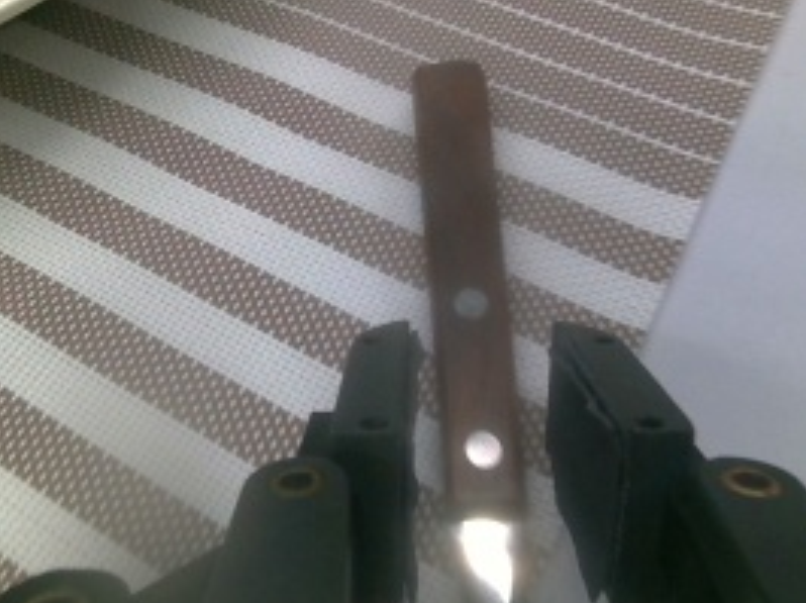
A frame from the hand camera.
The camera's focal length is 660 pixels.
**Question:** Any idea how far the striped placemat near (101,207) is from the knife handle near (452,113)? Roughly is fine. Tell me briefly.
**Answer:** Around 3 inches.

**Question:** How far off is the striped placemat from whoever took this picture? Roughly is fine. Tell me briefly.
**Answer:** 6 inches from the camera.

